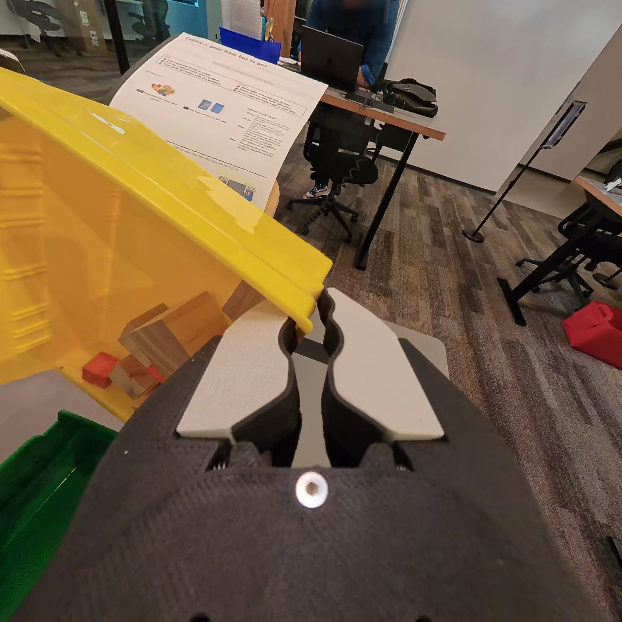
Prompt: Can you measure point column 560, row 198 to point column 273, row 269? Report lengths in meters. Reply in plain English.
Response: About 6.52 meters apart.

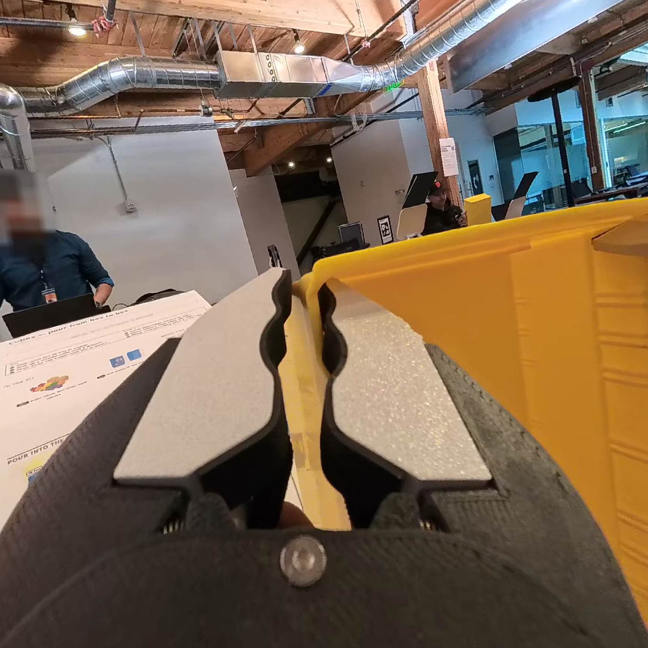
Prompt: Can you measure point column 476, row 201 to point column 156, row 0? Report lengths in meters. Reply in plain English.
Response: About 2.68 meters apart.

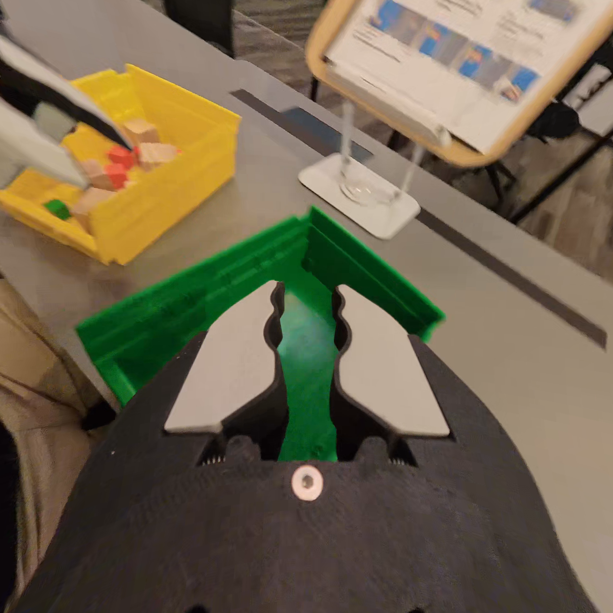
Prompt: Can you measure point column 539, row 298 to point column 326, row 459? Report lengths in meters. Reply in plain English.
Response: About 0.49 meters apart.

